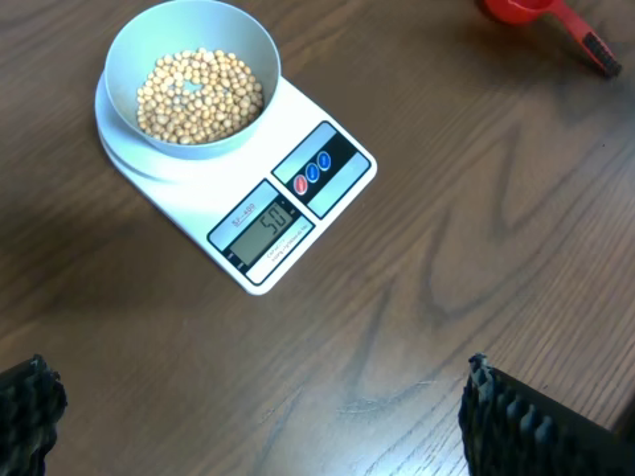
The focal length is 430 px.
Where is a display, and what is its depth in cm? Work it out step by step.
Location: (266, 229)
Edge pixels: (238, 256), (284, 210)
Span in pixels = sqrt((284 - 238)^2 + (256 - 210)^2) = 65 px
Actual span ≈ 5.1 cm
Depth = focal length * actual span / span in pixels = 430 * 5.1 / 65 = 33.7 cm
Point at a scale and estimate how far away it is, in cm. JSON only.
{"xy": [254, 200], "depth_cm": 33.7}
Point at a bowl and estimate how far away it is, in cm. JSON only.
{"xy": [184, 25], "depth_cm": 32.5}
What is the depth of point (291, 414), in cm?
31.5
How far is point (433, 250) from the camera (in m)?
0.36
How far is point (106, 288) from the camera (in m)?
0.33
